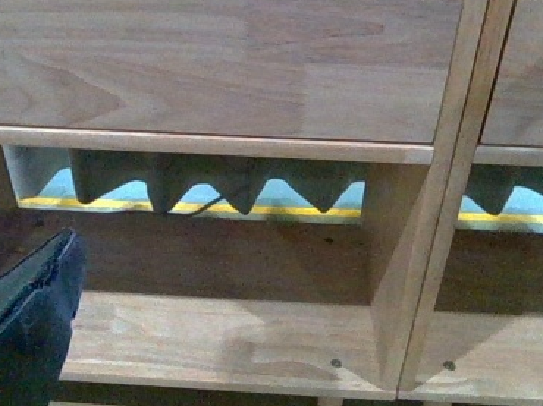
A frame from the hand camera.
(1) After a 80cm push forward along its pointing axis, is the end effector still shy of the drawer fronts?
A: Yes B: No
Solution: B: No
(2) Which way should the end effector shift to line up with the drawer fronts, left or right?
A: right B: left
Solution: B: left
